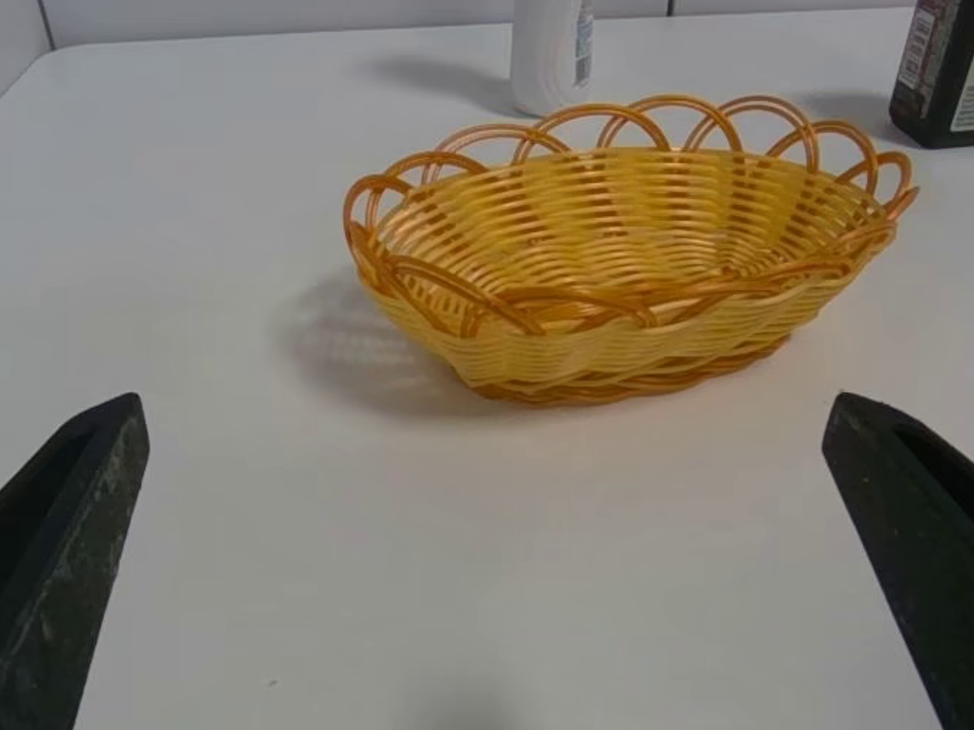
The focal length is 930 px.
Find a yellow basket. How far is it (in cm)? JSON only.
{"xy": [566, 300], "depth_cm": 25.8}
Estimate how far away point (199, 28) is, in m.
0.603
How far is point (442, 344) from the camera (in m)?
0.270
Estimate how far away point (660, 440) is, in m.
0.278
